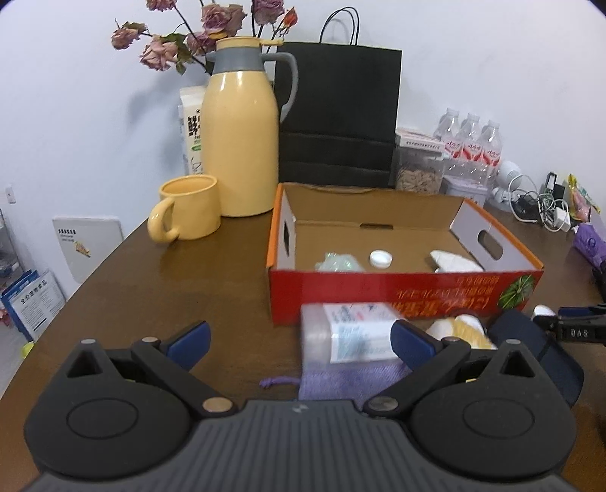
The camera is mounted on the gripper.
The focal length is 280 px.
Prompt: the camera and pixel [500, 415] more than 8.4cm apart?
Response: no

Prompt: the camera and the cap at [381, 258] more than 20cm apart?
Response: yes

Prompt: the camera and pixel [379, 38] more than 30cm apart?
Response: yes

